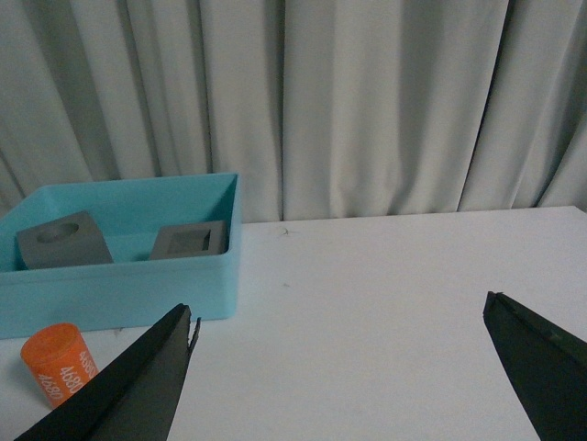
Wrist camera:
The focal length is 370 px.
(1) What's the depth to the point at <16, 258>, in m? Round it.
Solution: 0.50 meters
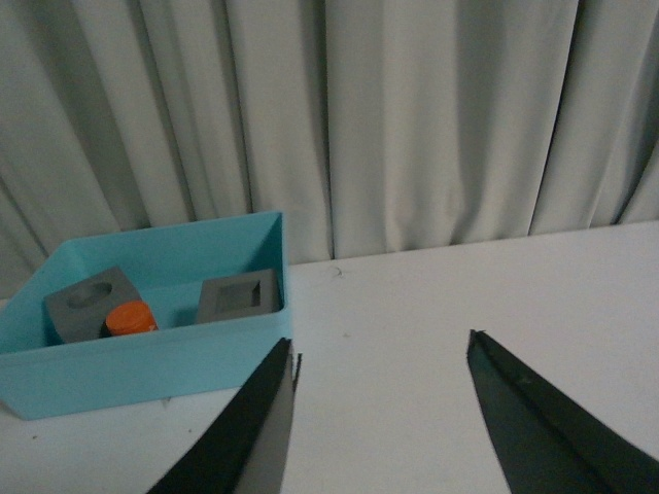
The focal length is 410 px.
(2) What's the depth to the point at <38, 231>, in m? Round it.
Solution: 0.60 meters
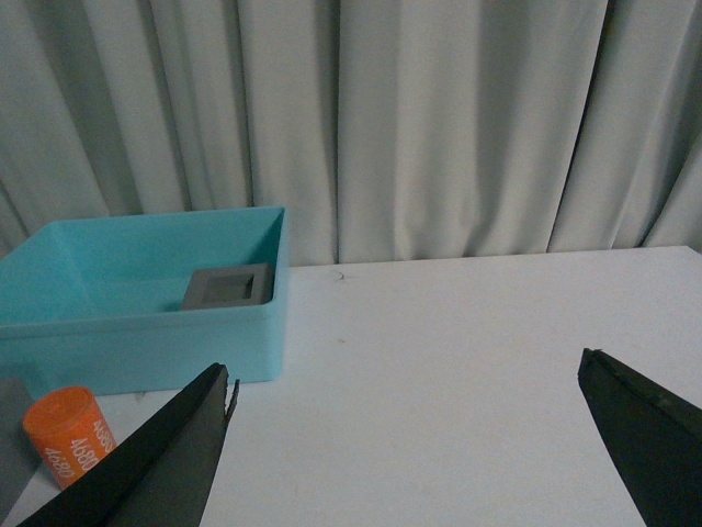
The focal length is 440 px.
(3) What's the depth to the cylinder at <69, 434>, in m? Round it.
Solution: 0.33 meters
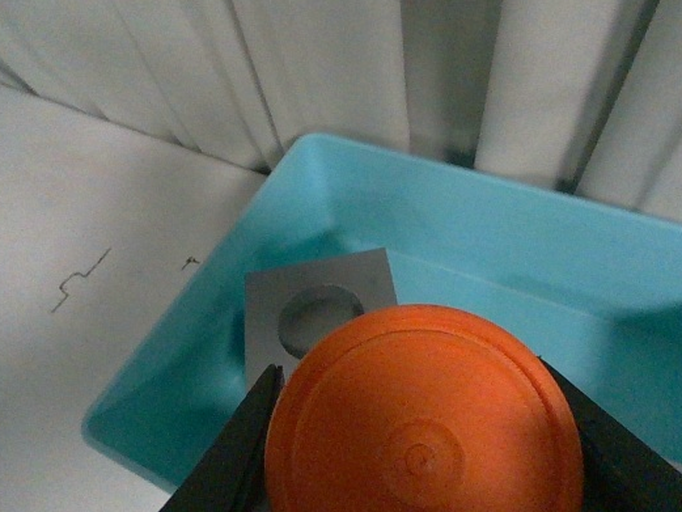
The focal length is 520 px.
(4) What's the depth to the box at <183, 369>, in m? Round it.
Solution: 0.30 meters
